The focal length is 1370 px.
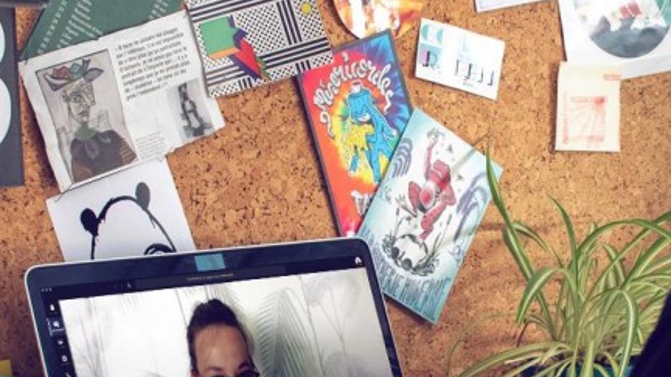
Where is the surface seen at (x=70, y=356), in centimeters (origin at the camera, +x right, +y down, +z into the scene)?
(-20, 13, 106)

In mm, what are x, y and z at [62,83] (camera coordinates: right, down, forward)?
(-220, -86, 1141)

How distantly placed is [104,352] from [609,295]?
484 millimetres

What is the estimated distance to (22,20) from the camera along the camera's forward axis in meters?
1.13

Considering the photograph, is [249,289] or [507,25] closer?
[249,289]

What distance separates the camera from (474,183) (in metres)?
1.36

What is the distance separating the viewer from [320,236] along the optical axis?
4.19 feet

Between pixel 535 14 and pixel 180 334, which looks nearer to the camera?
pixel 180 334

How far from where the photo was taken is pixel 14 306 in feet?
3.65

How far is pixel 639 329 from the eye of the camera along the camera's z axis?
126cm

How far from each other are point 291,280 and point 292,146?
0.14m

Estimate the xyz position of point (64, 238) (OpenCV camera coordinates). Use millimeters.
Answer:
(-219, 41, 1139)

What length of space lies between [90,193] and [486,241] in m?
0.42

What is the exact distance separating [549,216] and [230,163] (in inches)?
14.6

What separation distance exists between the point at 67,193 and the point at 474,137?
42cm

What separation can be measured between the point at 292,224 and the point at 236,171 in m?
0.07

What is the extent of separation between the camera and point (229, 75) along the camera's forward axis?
1.22 metres

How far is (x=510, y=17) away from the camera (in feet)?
4.55

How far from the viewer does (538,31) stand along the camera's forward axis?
1.40m

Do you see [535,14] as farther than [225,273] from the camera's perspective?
Yes

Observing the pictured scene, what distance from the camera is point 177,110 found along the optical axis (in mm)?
1197
